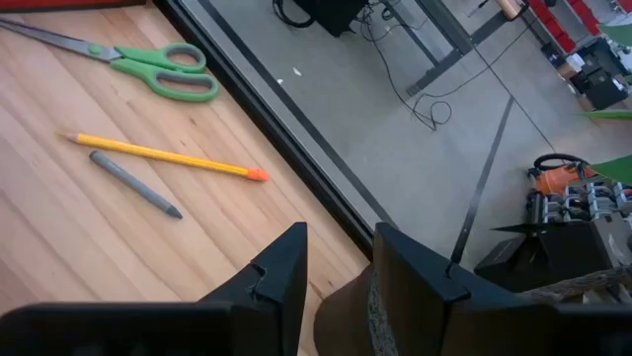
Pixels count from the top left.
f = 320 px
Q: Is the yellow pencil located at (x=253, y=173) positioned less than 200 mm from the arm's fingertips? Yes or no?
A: no
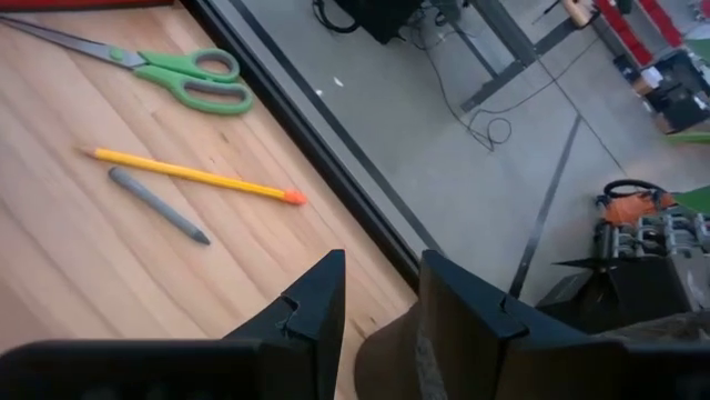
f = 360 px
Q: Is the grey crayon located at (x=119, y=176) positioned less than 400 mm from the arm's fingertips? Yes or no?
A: yes
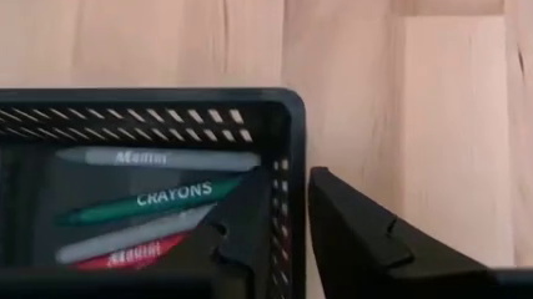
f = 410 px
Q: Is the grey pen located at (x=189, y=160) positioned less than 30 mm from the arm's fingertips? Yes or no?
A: no
